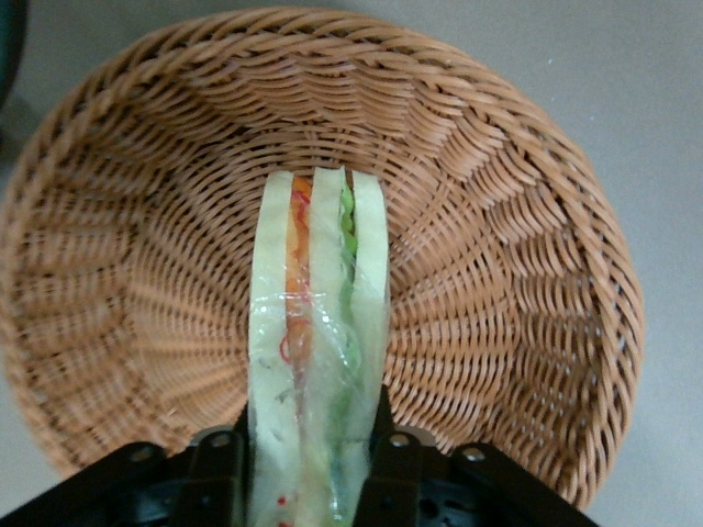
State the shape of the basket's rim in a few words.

Round, roughly circular

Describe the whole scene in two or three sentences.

A black gripper holds a sandwich in clear plastic wrap above a round, brown woven basket. The sandwich has white bread with orange and green fillings showing between the slices. The basket sits on a plain grey surface, and part of a dark object is visible at the upper left edge.

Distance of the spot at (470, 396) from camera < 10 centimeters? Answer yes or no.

no

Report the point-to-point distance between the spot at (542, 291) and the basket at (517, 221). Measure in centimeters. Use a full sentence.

The 3D distance between the spot at (542, 291) and the basket at (517, 221) comes to 3.5 centimeters.

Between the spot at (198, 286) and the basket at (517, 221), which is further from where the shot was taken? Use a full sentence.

Between the basket at (517, 221) and the spot at (198, 286), the more distant from the lens is the spot at (198, 286).

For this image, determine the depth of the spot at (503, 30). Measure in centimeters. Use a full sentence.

The spot at (503, 30) has a depth from the camera of 19.3 centimeters.

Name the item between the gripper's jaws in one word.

Sandwich

